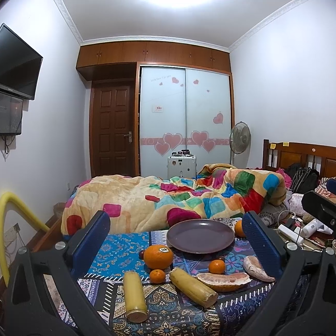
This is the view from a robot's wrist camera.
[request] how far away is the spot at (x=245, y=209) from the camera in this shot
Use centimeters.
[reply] 73.1 cm
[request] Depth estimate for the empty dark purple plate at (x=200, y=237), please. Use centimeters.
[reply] 43.5 cm
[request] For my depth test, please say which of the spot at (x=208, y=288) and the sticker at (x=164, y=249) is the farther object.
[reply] The sticker at (x=164, y=249)
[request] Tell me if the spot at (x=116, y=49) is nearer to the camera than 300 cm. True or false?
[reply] True
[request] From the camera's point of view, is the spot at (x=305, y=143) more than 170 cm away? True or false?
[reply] False
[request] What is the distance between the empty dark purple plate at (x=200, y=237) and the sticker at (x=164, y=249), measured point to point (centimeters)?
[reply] 16.0 cm
